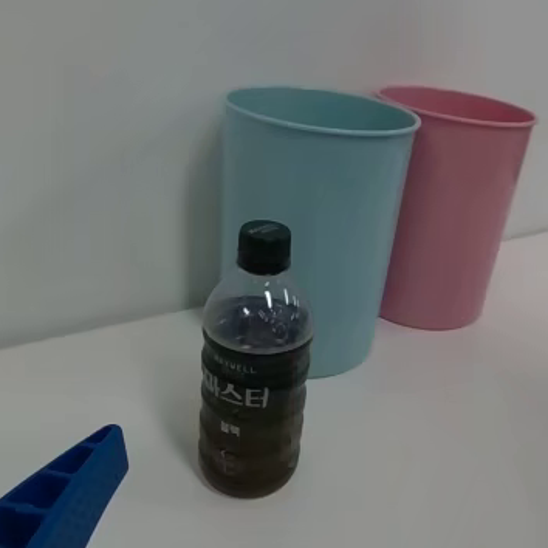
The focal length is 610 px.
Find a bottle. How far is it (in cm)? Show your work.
Pixel: (256, 364)
Edges: (202, 357), (310, 361)
Apparent size = √((310 − 202)² + (361 − 357)²) = 108 px
Actual size ≈ 6.6 cm
Depth = focal length × actual size ÷ apparent size = 610 × 6.6 ÷ 108 = 37.3 cm
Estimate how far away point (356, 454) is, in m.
0.46
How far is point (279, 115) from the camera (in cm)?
56.9
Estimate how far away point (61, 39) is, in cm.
45.6
